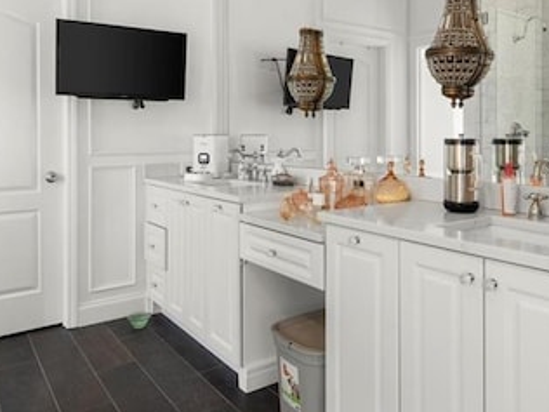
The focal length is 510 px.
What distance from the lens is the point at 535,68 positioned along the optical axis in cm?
180

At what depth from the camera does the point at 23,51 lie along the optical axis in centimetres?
314

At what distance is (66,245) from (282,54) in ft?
6.15

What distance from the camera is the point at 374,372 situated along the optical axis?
167 centimetres

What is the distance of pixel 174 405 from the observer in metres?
2.43

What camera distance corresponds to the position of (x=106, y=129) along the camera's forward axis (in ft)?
11.1

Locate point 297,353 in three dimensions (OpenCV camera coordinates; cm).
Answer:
(10, 55, 203)

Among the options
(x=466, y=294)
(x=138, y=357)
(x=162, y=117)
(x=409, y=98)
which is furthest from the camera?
(x=162, y=117)

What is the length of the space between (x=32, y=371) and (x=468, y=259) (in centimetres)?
240

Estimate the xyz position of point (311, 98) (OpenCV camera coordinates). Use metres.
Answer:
(0.21, -0.60, 2.79)

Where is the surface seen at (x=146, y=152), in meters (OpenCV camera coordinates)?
(-0.85, -0.38, 3.54)

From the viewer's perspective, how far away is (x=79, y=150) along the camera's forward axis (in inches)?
131

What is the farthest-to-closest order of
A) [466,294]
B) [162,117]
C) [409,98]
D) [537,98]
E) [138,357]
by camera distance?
1. [162,117]
2. [138,357]
3. [409,98]
4. [537,98]
5. [466,294]

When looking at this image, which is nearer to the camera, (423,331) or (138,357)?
(423,331)

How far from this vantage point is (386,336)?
1609mm

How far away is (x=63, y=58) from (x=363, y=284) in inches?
92.9

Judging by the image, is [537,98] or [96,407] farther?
[96,407]

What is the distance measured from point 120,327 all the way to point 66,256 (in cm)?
56

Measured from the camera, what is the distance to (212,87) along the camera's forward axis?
367 cm

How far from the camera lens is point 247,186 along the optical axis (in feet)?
9.77

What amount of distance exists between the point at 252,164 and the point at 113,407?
61.2 inches

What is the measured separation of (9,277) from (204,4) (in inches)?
84.8

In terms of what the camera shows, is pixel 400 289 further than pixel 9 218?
No
